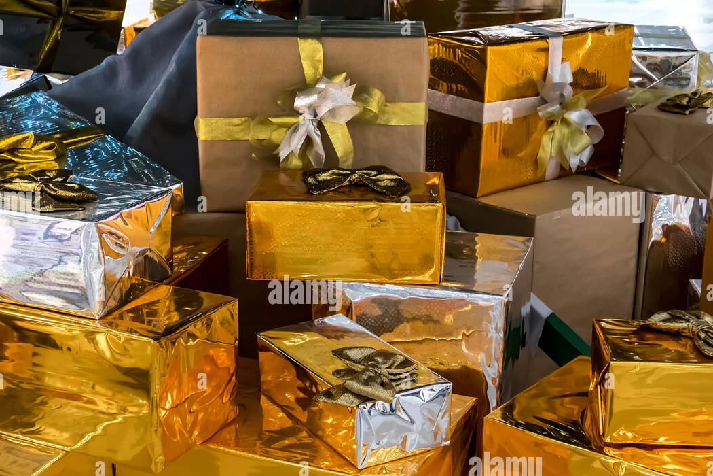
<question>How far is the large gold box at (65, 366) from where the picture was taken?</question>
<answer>Approx. 1.36 m</answer>
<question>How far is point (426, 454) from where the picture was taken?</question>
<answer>Approx. 1.34 m</answer>
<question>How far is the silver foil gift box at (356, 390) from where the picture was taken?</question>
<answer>Approx. 1.32 m</answer>
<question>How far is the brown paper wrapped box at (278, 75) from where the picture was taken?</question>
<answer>Approx. 1.66 m</answer>
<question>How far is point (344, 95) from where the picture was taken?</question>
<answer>Approx. 1.62 m</answer>
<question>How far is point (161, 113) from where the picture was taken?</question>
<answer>Approx. 1.91 m</answer>
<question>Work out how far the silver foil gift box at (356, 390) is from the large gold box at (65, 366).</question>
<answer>Approx. 0.30 m</answer>
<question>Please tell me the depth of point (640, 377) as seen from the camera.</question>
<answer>Approx. 1.28 m</answer>
